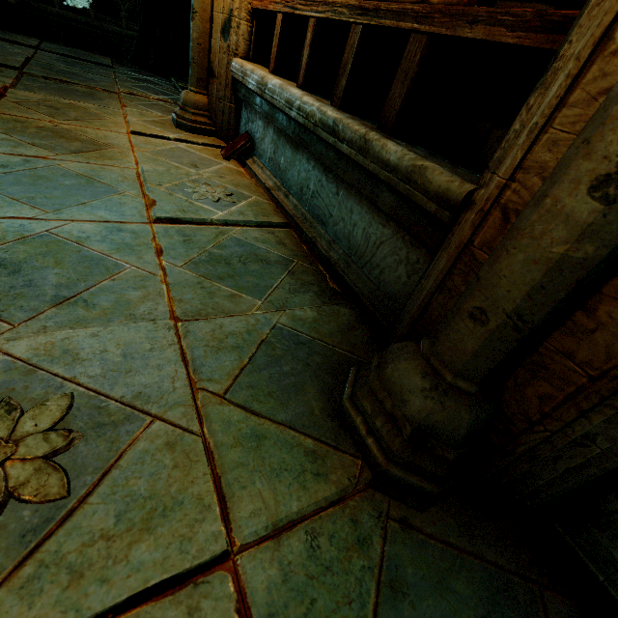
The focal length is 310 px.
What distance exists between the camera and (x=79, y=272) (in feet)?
4.76

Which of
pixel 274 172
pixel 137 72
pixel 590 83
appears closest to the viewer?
pixel 590 83

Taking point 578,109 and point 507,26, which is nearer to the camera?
point 578,109

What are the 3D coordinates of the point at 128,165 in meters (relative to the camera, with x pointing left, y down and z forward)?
(1.46, -1.16, 2.50)

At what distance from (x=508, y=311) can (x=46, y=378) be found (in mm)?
1391

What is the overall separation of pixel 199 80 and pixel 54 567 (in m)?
4.12

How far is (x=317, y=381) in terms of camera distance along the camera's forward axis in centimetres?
131

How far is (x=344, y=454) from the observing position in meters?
1.09

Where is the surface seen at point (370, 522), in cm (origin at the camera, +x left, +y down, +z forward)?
(-19, 68, 98)

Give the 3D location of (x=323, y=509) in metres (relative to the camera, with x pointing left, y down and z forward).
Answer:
(-0.04, 0.63, 0.96)

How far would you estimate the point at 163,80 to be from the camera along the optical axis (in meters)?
5.90

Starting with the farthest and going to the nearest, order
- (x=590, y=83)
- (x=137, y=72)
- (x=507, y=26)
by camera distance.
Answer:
(x=137, y=72) → (x=507, y=26) → (x=590, y=83)

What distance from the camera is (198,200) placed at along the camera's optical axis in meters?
2.28

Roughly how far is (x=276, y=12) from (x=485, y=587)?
373 cm

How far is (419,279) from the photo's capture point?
150 centimetres

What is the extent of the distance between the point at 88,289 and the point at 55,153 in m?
1.68

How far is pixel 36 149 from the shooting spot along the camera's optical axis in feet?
7.47

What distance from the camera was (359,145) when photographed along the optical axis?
1661mm

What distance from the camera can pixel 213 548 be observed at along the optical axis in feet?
2.60

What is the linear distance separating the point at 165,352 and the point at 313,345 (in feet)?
2.09

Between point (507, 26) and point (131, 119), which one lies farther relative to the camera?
point (131, 119)

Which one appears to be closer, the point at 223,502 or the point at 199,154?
the point at 223,502

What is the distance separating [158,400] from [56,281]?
818 millimetres
